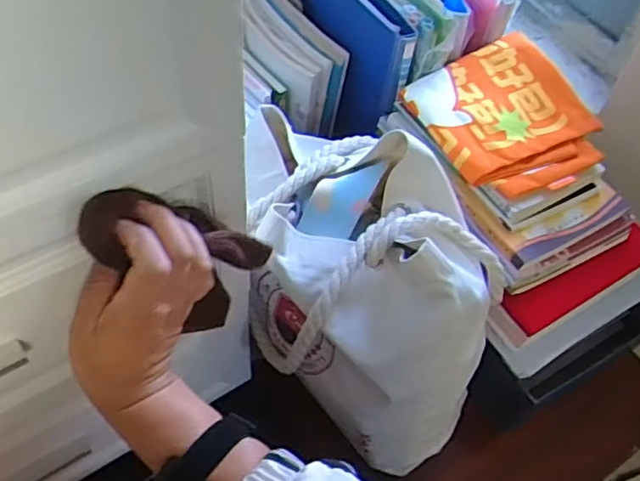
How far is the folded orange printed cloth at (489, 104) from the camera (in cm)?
72.7
